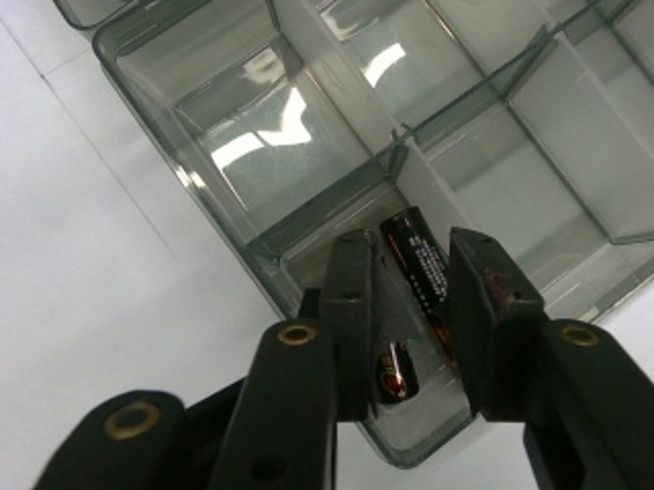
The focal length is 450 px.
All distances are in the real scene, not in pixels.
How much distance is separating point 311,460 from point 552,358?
0.130ft

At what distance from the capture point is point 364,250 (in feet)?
0.356

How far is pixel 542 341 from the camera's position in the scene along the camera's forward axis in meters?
0.070

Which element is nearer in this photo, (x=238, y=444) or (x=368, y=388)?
(x=238, y=444)

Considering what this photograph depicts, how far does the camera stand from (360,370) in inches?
3.17

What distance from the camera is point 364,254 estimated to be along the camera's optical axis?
0.105m

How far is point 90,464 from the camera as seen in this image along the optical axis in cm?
5.5

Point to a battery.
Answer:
(422, 276)

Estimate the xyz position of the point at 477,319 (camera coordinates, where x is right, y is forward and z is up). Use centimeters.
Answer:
(2.8, 8.1, -1.4)

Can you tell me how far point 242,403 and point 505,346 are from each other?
4.5 cm

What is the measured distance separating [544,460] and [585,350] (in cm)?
1.8

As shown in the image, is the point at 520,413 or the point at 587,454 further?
the point at 520,413

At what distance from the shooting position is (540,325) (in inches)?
2.88

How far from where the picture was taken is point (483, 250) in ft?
0.313

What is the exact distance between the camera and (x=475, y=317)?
83mm

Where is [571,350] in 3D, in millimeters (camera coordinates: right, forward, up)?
(38, 66, -16)

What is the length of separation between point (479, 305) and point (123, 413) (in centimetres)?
6.0
